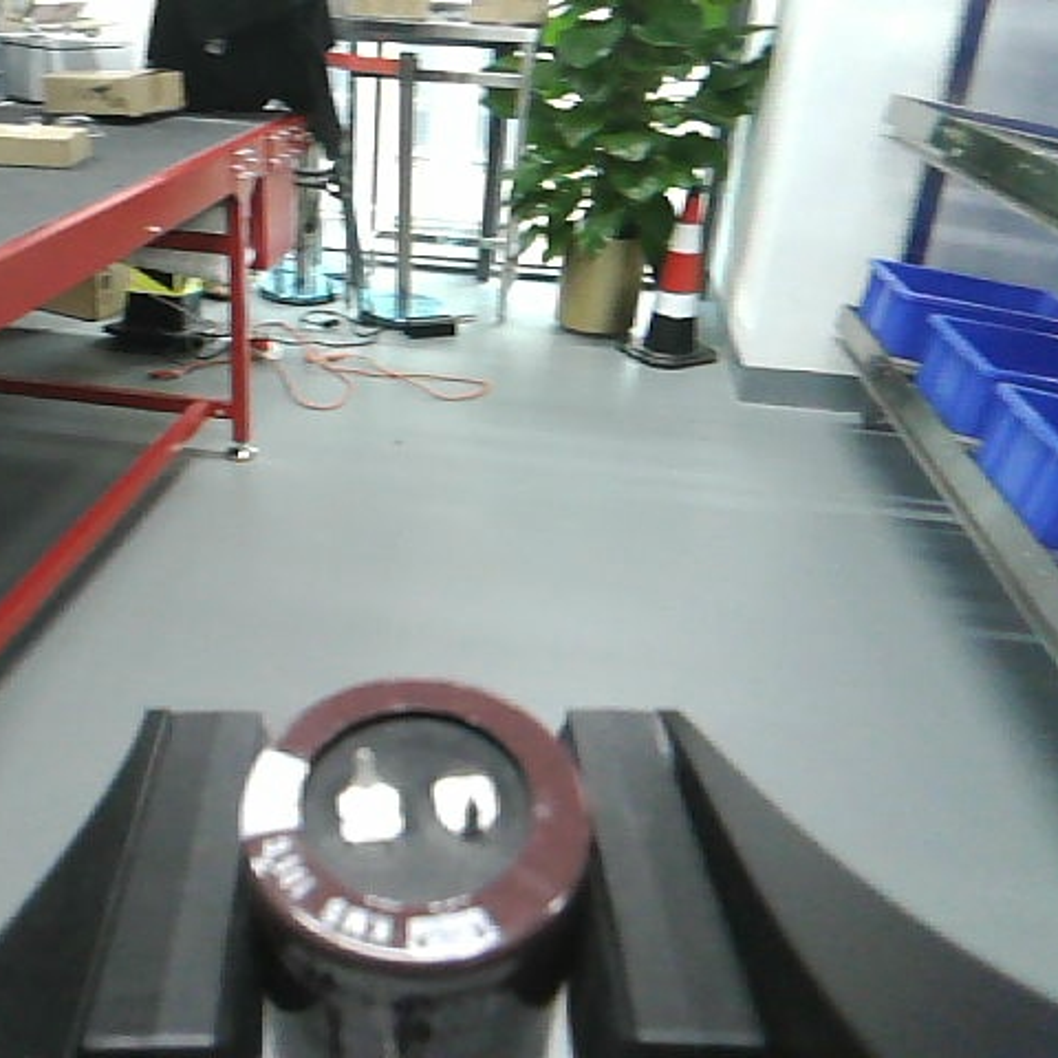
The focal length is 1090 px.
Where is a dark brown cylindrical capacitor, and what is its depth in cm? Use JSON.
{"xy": [413, 827], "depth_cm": 9.1}
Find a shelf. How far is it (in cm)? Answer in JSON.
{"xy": [997, 543], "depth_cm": 179.3}
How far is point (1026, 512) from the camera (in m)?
1.772
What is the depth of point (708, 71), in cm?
329.1
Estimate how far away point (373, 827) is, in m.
0.091
